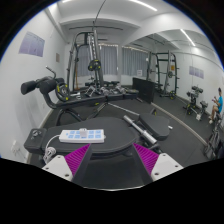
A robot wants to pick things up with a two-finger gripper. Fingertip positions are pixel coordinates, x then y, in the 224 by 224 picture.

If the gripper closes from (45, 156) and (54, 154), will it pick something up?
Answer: No

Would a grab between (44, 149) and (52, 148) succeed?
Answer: No

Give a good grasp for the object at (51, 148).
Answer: [[45, 146], [52, 144]]

